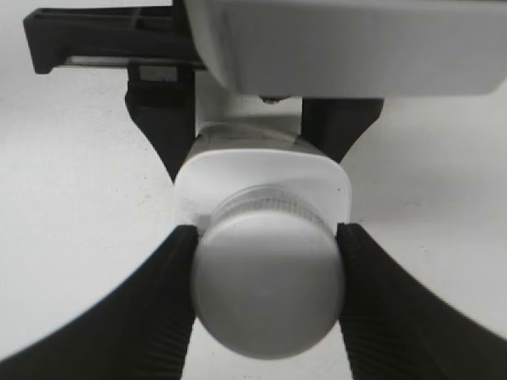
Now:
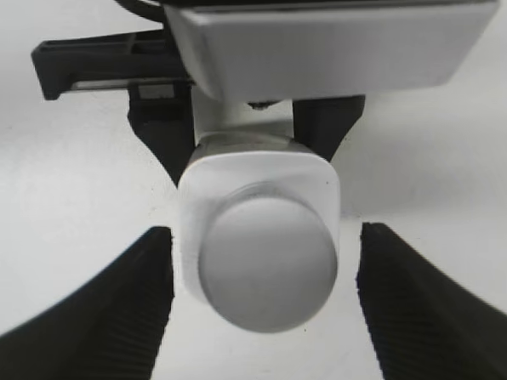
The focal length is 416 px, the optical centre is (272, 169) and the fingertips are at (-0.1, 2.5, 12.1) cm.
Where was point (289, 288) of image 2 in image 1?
[288, 313]
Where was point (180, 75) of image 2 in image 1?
[187, 57]
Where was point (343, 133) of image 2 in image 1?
[356, 136]
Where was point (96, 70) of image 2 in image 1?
[94, 44]
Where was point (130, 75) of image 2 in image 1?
[131, 53]
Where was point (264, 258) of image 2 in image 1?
[263, 276]
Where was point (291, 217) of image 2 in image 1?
[298, 230]
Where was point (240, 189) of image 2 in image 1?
[243, 190]
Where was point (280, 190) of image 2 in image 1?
[288, 195]
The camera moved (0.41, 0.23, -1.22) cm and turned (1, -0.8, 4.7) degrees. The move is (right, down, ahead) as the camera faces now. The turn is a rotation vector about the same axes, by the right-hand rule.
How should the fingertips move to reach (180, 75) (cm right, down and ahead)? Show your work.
Same point in image 1: (187, 57)
Lens distortion: small
With the camera's turn undone = (187, 57) rotated by (-1, 0.8, -4.7) degrees = (185, 72)
Disparity in x = 185 − 180 = 5 px, too small to triangulate
Depth ≈ 15.8 cm
Right of the camera = (x − centre x) × depth ÷ focal length = (180 − 272) × 15.8 ÷ 416 = -3.5 cm
Down from the camera = (y − centre y) × depth ÷ focal length = (75 − 169) × 15.8 ÷ 416 = -3.6 cm
From the fingertips = (right, down, depth) − fingertips = (-3.5, -3.6, 15.8) − (-0.1, 2.5, 12.1) = (-3.4, -6.1, 3.7) cm
Between the fingers? no
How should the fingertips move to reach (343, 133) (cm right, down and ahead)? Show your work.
Same point in image 1: (356, 136)
Lens distortion: small
With the camera's turn undone = (356, 136) rotated by (-1, 0.8, -4.7) degrees = (359, 136)
Disparity in x = 359 − 343 = 16 px
Pixels from centre = 359 − 272 = 87 px
Depth = (focal length × move right − pixels from centre × move ahead) ÷ disparity = (416 × 0.41 − 87 × (-1.22)) ÷ 16 = (170.56 − (-106.14)) ÷ 16 = 276.7 ÷ 16 = 17.3 cm
Right of the camera = (x − centre x) × depth ÷ focal length = (343 − 272) × 17.3 ÷ 416 = 3.0 cm
Down from the camera = (y − centre y) × depth ÷ focal length = (133 − 169) × 17.3 ÷ 416 = -1.5 cm
From the fingertips = (right, down, depth) − fingertips = (3.0, -1.5, 17.3) − (-0.1, 2.5, 12.1) = (3.1, -4.0, 5.2) cm
Between the fingers? no
